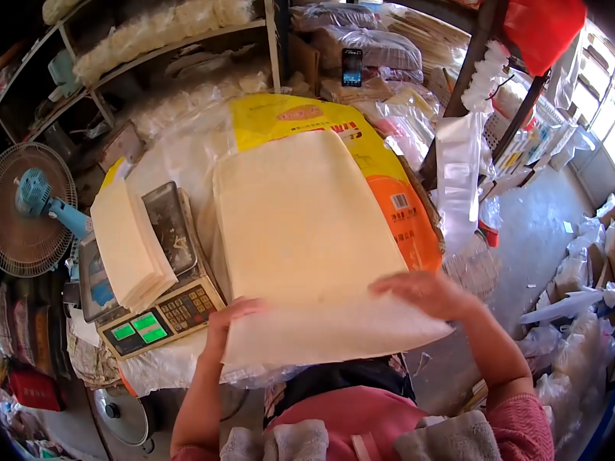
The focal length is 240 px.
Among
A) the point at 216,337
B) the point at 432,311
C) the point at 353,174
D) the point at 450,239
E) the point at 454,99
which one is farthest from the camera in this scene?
the point at 353,174

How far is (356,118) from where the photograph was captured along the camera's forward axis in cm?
69.2

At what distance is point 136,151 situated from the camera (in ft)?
2.359

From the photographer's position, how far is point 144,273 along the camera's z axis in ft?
1.034

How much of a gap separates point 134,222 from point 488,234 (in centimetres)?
141.3

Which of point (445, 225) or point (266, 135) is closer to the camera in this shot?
point (445, 225)

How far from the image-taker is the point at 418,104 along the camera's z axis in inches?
28.26

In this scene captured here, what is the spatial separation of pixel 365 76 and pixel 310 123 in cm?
38.1

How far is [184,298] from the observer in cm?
40.5

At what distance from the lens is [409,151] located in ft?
1.840

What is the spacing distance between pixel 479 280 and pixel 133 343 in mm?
1277

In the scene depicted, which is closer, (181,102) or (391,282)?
(391,282)

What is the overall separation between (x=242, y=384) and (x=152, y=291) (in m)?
0.262

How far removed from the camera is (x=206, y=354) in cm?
30.6

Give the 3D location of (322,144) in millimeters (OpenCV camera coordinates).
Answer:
(39, -219, 578)

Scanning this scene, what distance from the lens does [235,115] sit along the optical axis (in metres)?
0.721

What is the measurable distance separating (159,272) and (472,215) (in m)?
0.575

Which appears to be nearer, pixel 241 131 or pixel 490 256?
pixel 241 131

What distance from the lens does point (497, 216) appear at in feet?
3.753

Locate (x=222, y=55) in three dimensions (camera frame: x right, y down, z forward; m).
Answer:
(-0.534, -1.107, 1.122)

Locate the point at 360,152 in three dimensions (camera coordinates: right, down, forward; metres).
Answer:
(0.152, -0.226, 0.646)

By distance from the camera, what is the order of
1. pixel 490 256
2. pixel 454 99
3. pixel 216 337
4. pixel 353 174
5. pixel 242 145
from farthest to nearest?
1. pixel 490 256
2. pixel 242 145
3. pixel 353 174
4. pixel 454 99
5. pixel 216 337

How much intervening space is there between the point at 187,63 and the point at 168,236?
50.97 inches
